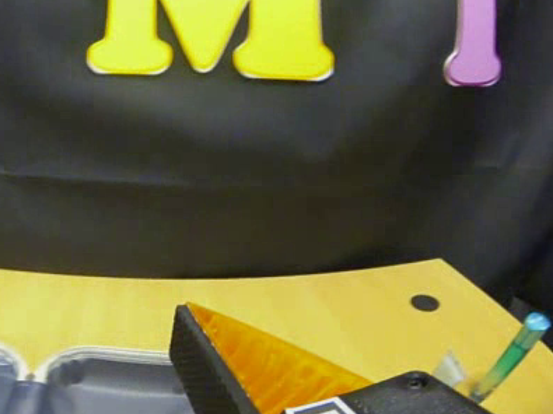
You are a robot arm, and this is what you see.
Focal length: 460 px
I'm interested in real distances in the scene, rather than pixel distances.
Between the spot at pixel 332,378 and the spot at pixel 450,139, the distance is 69.3 cm.
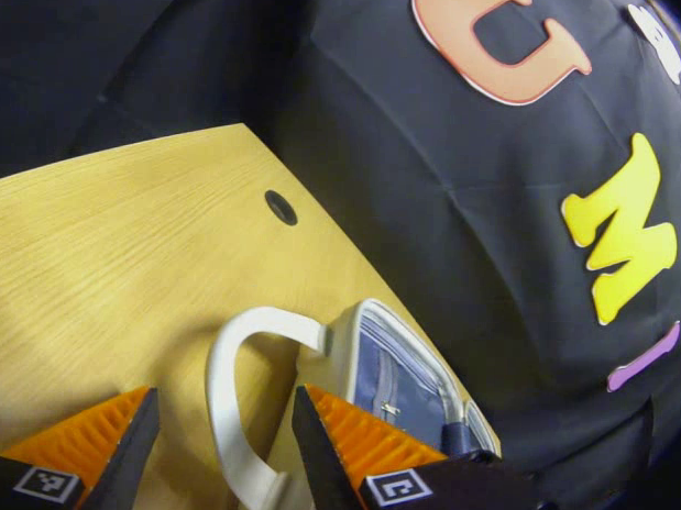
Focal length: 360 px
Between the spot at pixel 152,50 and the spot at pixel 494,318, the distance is 74.0 cm.
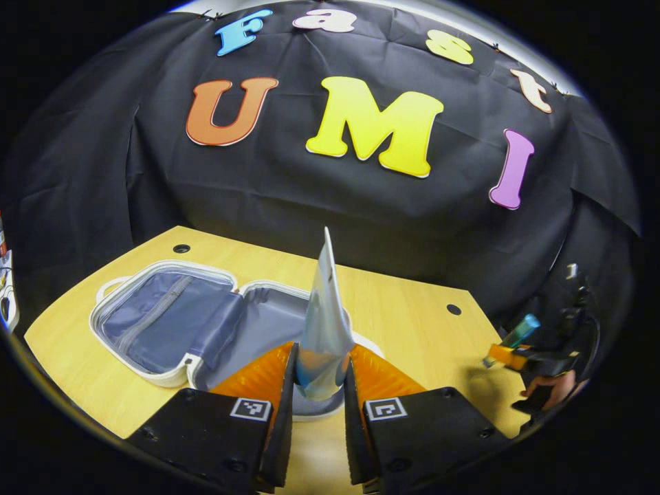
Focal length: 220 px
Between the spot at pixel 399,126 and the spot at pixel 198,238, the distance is 71.3 cm.
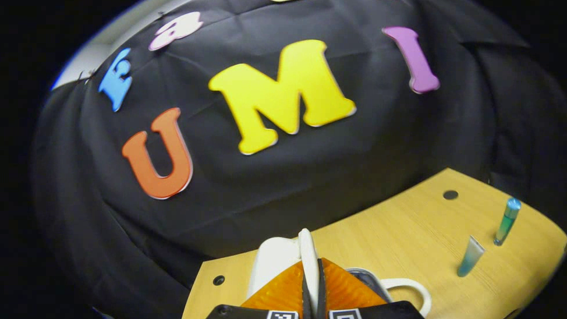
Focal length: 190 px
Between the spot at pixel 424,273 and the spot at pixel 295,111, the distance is 55.6 cm.
